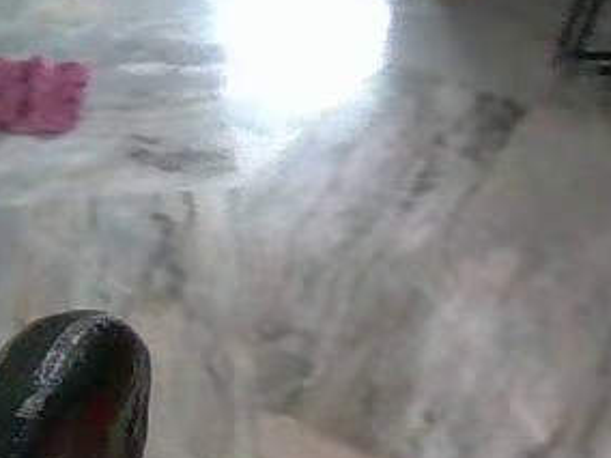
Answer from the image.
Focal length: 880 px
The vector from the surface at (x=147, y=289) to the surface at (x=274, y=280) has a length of 6.5 in.
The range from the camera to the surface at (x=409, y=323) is 43.9 in.
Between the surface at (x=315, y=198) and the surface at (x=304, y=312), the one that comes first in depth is the surface at (x=304, y=312).
